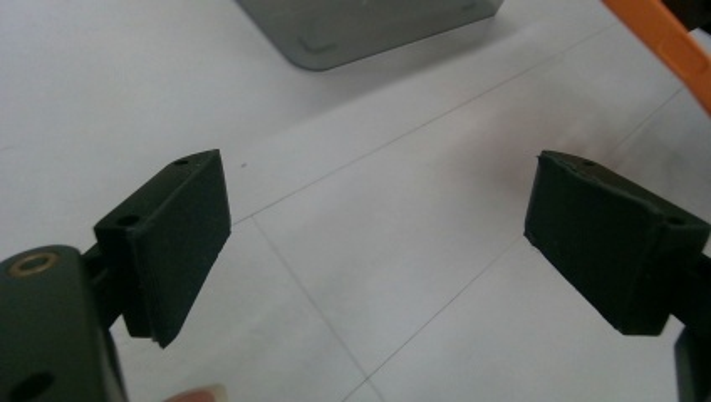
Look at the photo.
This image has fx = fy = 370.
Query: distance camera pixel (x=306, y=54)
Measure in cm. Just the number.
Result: 24.7
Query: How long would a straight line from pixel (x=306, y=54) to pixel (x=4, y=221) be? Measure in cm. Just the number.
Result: 18.4
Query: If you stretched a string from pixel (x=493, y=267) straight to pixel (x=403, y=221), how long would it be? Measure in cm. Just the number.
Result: 5.6
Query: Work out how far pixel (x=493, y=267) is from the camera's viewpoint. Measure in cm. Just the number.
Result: 20.0
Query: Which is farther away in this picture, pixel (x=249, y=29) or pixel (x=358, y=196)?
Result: pixel (x=249, y=29)
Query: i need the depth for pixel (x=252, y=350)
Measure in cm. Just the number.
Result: 15.1
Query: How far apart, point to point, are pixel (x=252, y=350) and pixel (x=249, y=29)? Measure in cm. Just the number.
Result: 21.0
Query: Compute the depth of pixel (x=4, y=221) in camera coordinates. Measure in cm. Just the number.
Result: 15.2
